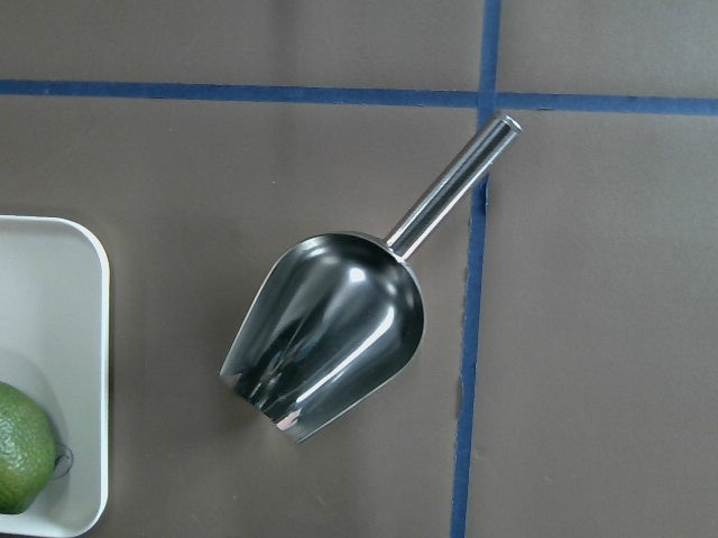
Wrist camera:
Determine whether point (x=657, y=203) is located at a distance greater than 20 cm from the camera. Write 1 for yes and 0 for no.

1

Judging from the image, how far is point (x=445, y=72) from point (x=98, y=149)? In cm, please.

23.3

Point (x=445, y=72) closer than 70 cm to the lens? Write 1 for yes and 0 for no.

1

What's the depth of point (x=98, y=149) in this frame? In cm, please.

34.4

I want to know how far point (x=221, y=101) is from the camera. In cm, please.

33.6

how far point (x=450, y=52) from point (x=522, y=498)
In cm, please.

29.4

